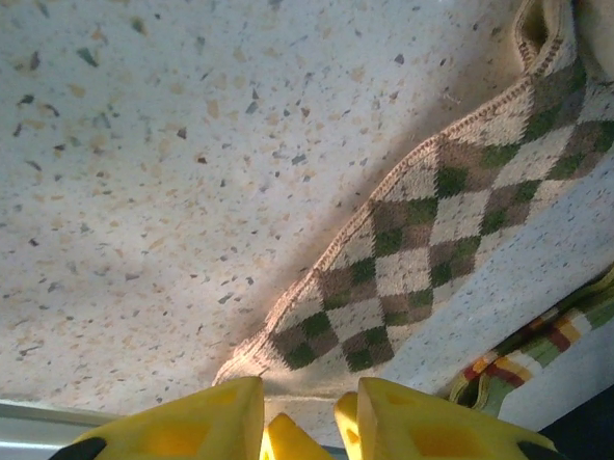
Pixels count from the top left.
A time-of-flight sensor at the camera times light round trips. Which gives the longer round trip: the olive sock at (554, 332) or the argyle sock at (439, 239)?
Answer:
the olive sock
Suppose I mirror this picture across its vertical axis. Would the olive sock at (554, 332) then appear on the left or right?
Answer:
left
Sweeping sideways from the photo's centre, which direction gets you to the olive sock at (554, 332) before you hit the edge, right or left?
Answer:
right
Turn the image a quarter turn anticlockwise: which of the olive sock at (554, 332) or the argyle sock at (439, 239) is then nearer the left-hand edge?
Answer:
the argyle sock
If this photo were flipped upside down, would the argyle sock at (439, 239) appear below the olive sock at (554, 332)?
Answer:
yes
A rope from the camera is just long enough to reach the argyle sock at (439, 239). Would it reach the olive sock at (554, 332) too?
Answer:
no
